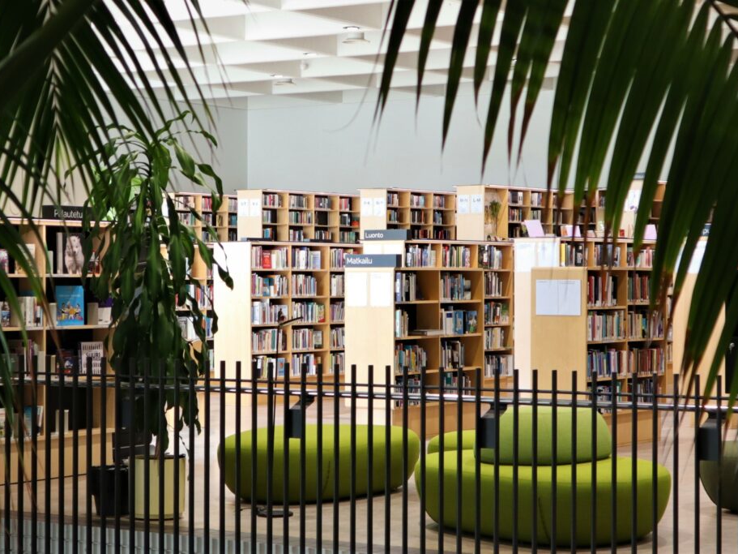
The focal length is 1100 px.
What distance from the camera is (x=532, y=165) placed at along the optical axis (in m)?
22.0

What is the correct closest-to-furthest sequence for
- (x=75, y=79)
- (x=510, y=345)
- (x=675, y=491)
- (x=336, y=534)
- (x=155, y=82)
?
1. (x=75, y=79)
2. (x=675, y=491)
3. (x=336, y=534)
4. (x=510, y=345)
5. (x=155, y=82)

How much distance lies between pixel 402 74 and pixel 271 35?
4.99m

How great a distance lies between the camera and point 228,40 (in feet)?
56.1

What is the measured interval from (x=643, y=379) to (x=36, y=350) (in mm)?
7228

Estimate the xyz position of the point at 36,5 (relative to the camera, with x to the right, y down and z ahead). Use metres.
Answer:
(-0.29, -0.23, 0.94)

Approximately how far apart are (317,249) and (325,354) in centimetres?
147

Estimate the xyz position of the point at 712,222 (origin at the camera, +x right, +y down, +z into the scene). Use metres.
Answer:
(0.25, -0.04, 0.79)

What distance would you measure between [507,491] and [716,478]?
139 centimetres

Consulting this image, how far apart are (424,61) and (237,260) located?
13081mm

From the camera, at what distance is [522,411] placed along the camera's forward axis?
671 centimetres

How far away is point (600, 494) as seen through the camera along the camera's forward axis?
19.7 feet

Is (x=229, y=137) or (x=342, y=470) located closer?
(x=342, y=470)

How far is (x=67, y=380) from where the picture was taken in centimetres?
734

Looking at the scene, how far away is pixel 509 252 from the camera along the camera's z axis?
14393mm

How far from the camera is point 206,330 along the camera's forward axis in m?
14.5

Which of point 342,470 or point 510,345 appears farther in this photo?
point 510,345

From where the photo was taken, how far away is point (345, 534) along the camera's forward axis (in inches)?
251

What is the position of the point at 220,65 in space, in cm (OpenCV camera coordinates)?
(-10, -14, 72)

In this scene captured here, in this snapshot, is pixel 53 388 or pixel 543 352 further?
pixel 543 352

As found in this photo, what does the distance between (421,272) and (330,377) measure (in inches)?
68.8

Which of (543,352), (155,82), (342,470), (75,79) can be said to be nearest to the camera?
(75,79)

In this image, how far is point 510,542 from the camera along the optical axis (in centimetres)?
627
